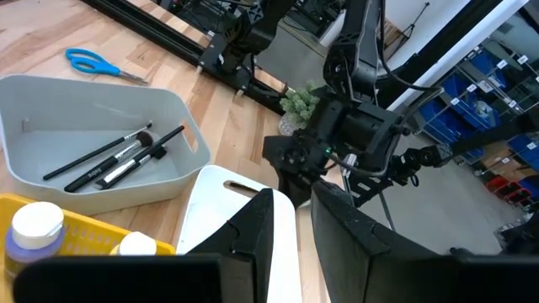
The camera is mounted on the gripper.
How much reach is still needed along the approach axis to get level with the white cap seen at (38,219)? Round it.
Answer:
Close to 6 cm.
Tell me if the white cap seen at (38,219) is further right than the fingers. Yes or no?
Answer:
No.
